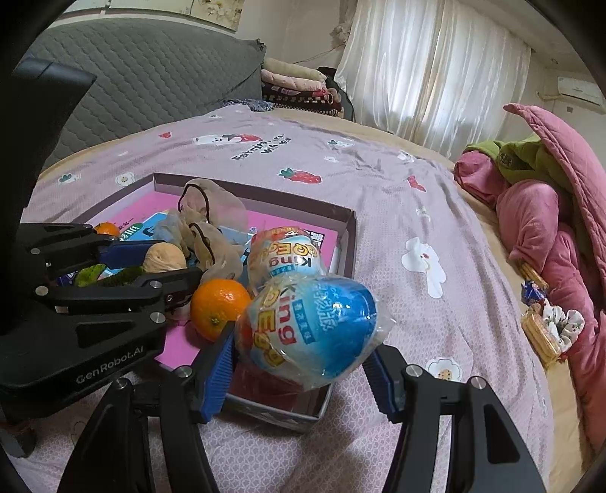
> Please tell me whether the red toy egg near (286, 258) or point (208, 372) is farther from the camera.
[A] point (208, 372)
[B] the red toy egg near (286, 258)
[B]
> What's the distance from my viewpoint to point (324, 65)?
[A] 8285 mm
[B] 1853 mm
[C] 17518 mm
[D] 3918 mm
[B]
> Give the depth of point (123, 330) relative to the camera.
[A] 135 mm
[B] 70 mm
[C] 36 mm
[B]
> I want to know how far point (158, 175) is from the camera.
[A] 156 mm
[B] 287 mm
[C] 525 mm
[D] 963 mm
[B]
